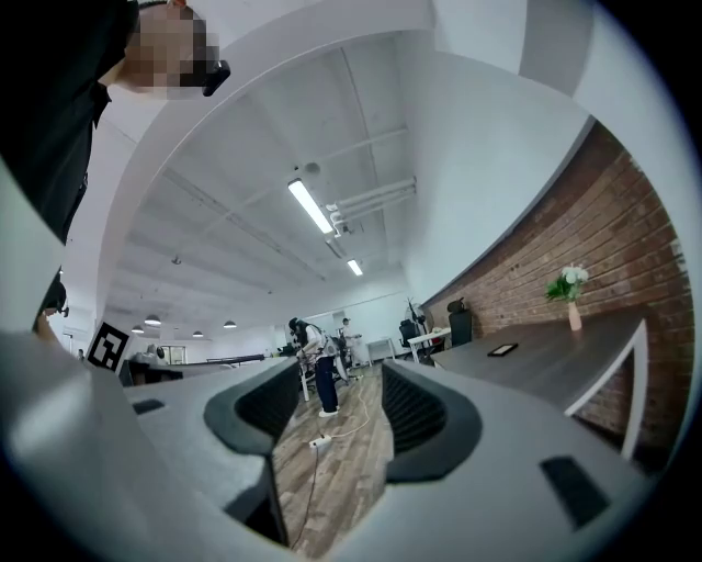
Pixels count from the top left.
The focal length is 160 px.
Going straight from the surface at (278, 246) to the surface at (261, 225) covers 0.78m.
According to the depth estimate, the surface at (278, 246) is 3.72m from the camera.
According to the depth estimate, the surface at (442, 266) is 2.13m from the camera.
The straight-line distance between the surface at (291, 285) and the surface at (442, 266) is 5.02m.
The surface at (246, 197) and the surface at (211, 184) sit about 0.57m from each other.
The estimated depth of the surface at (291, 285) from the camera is 5.92m.
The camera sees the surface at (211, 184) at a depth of 1.83m.
